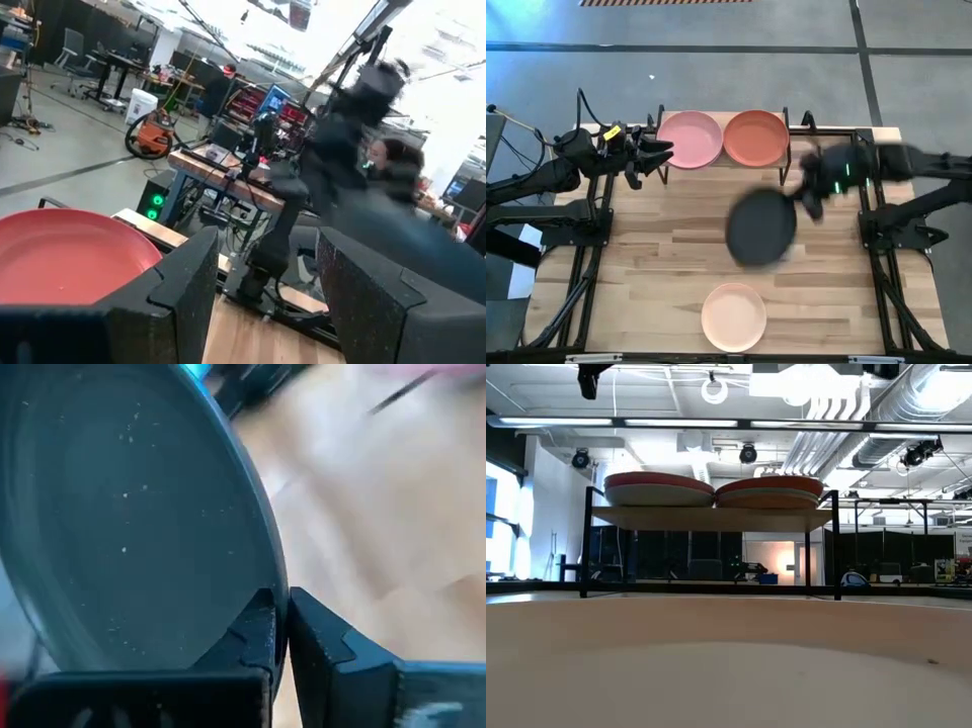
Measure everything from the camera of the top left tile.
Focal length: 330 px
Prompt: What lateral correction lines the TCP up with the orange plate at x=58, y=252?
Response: 8.9 inches left

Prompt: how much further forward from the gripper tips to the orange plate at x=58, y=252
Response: 9.2 inches

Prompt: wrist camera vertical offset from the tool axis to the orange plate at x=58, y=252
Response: 5.8 inches down

